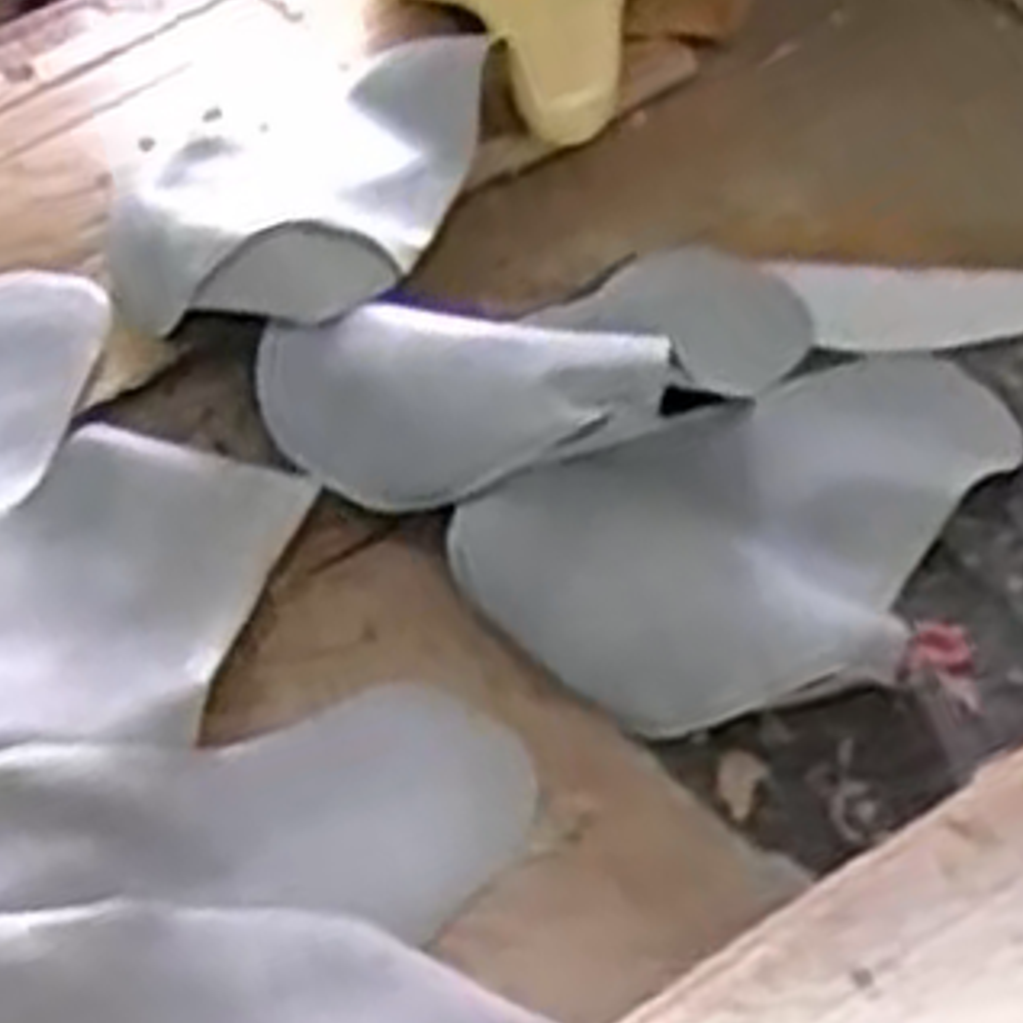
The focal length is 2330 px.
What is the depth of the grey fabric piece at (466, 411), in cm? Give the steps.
Opposite edges: (256, 370), (659, 418)
Physical span ~ 16.8 cm
Span in pixels = sqrt((659 - 256)**2 + (418 - 370)**2) = 406 px
Depth = focal length * physical span / span in pixels = 2330 * 16.8 / 406 = 96.4 cm
